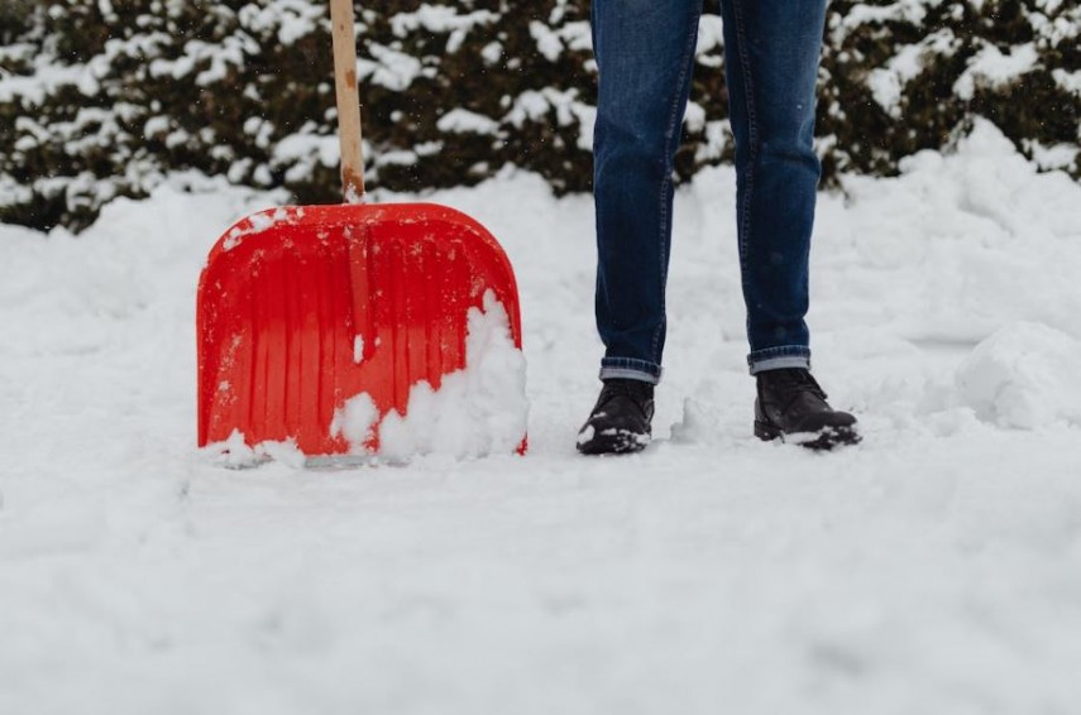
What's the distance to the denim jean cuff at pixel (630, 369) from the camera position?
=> 236.3 cm
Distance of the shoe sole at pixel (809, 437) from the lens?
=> 225.1 cm
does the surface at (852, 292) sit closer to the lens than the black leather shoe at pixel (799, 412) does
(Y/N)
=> N
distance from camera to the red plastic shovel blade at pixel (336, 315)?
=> 241.2 cm
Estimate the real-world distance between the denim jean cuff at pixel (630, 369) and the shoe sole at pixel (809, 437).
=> 31.9 cm
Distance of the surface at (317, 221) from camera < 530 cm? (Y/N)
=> Y
